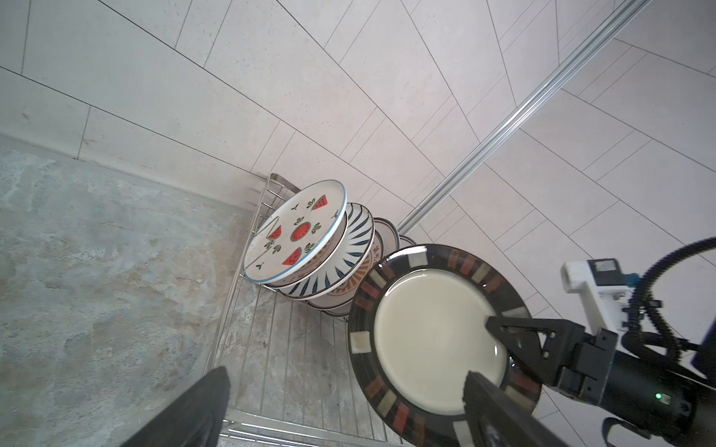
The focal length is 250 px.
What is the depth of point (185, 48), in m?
0.349
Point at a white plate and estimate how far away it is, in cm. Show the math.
Location: (341, 266)
Endpoints: (301, 299), (370, 214)
Size in the image = √((370 - 301)² + (299 - 214)²) = 109 px
True size ≈ 16.8 cm
Depth = focal length · true size / size in the image = 250 · 16.8 / 109 = 38.5 cm
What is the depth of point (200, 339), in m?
0.313
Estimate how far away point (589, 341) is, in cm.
25.0
